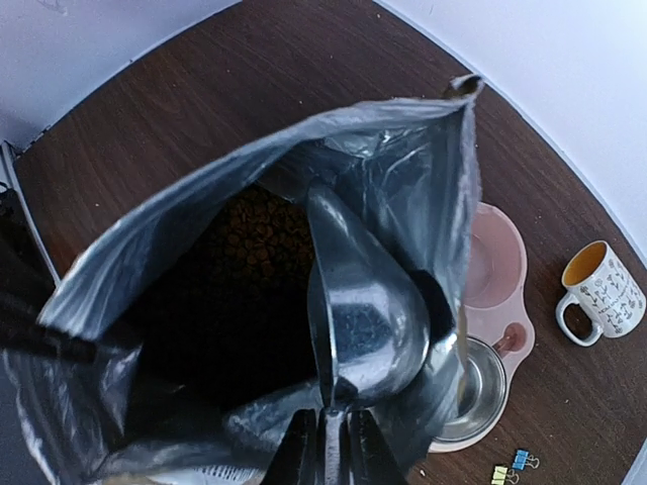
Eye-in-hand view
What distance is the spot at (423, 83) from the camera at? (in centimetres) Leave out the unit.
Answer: 49.4
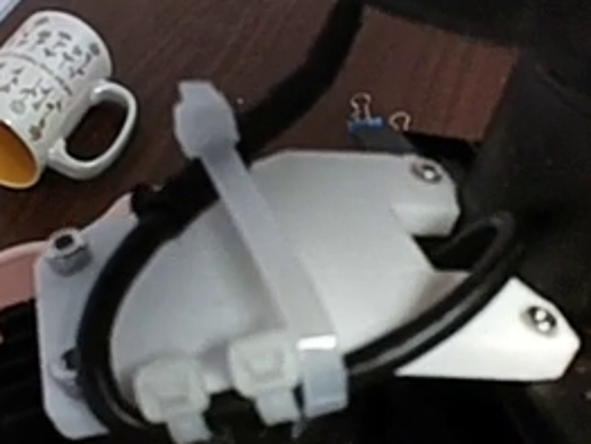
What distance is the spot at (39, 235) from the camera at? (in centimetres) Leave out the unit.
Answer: 53.4
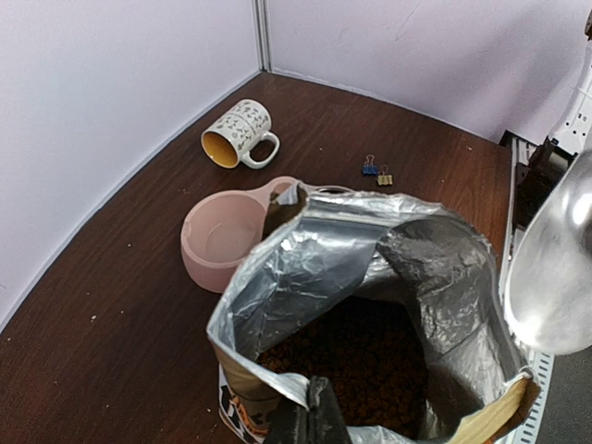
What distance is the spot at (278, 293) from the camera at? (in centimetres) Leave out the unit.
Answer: 17.3
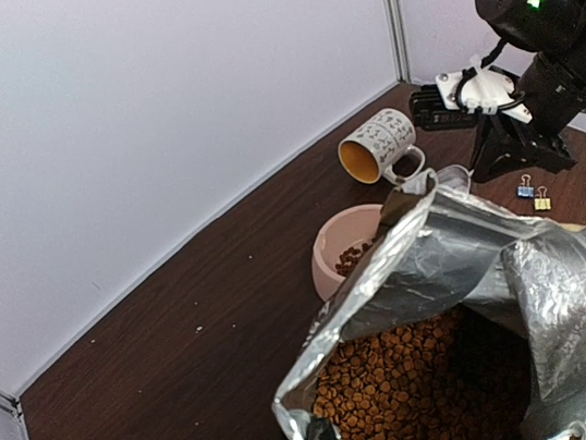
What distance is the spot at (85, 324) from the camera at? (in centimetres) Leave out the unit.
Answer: 57.0
